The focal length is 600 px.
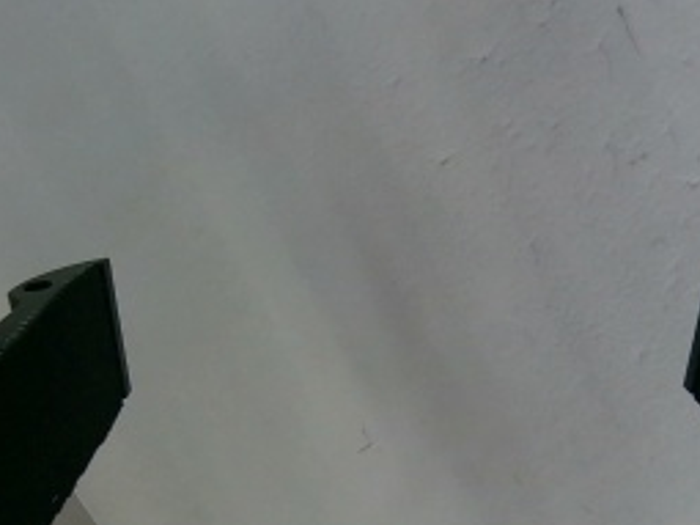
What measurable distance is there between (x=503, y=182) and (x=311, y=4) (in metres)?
0.082

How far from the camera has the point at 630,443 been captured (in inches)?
8.01

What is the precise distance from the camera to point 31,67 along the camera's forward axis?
191 millimetres

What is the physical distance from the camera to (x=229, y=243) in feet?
0.646

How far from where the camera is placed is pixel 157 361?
0.203 metres

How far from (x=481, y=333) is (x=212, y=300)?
9.1 cm

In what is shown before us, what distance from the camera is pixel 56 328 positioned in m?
0.080

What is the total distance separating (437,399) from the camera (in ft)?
0.664

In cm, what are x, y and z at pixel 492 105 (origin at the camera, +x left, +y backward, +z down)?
(-4.5, -19.0, -4.9)

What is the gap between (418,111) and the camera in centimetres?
19.1

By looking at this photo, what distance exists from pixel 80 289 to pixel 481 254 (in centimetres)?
13.7

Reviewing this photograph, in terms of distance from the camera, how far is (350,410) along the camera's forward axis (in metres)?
0.204

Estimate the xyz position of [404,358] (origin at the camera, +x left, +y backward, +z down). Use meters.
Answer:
(-0.019, -0.201, 0.032)

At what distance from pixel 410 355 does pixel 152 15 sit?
5.40 inches

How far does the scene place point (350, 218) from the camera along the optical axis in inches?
7.69

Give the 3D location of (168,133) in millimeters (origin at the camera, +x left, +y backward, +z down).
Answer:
(58, -193, -42)

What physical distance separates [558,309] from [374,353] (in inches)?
2.47

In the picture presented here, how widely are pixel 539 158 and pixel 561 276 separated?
1.54 inches
